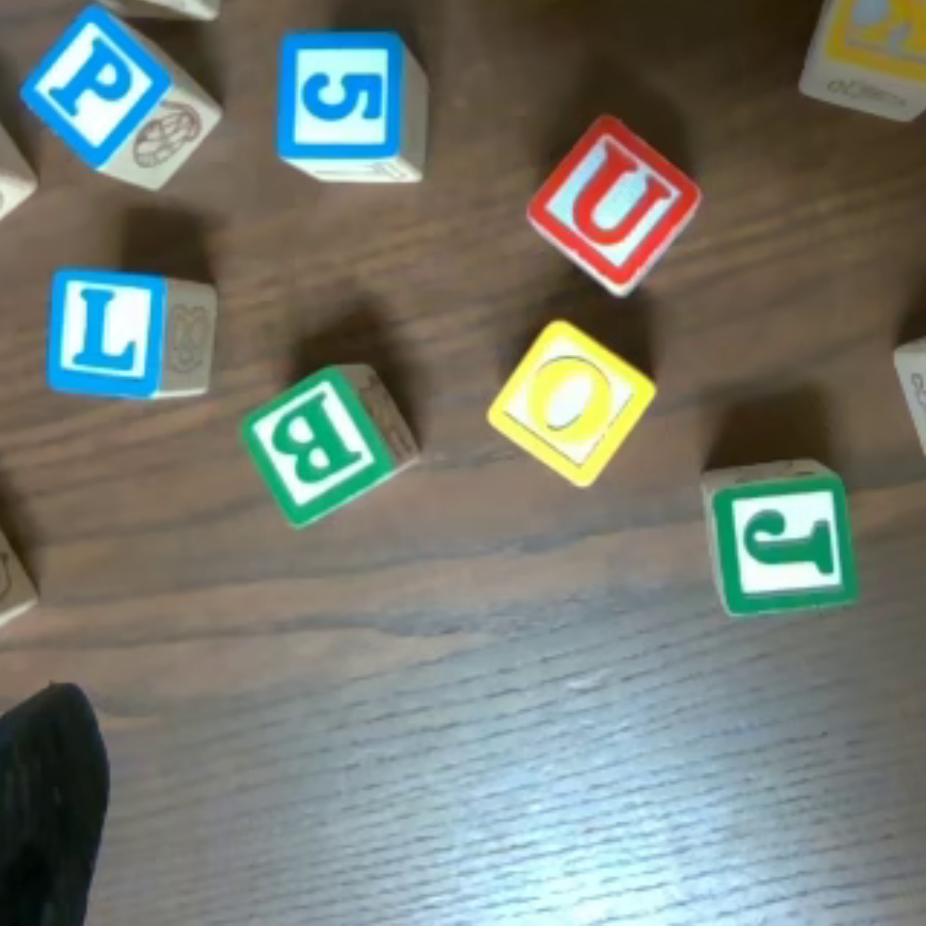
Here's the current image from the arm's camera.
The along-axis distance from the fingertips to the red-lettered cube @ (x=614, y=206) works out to 15 cm.
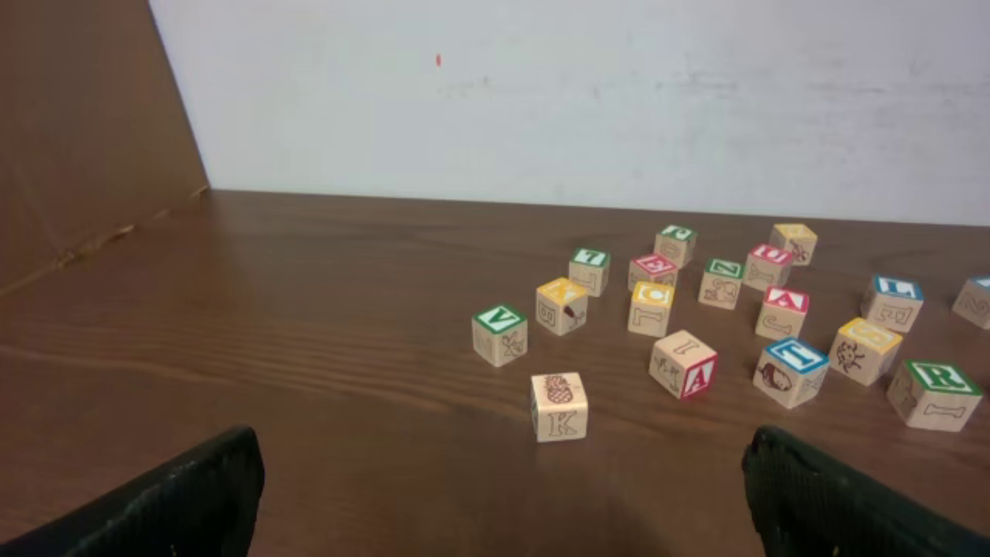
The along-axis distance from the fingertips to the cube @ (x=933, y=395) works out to 16 cm.
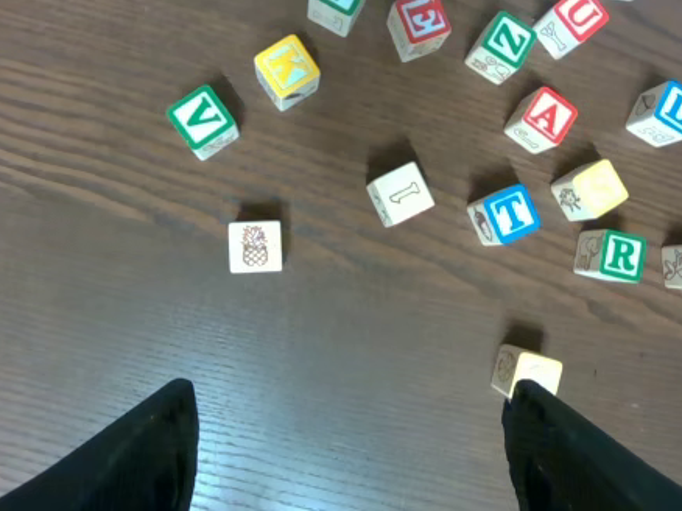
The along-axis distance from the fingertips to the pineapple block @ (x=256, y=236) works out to 20 cm.
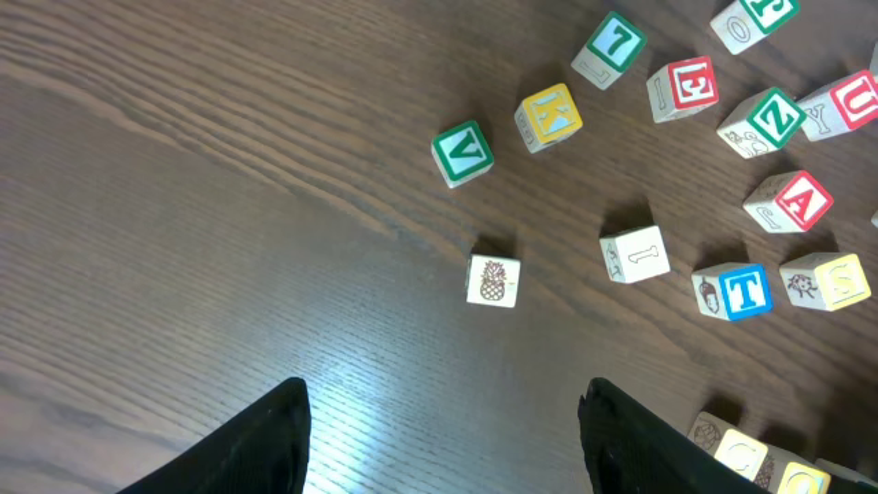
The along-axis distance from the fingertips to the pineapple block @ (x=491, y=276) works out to 17 cm.
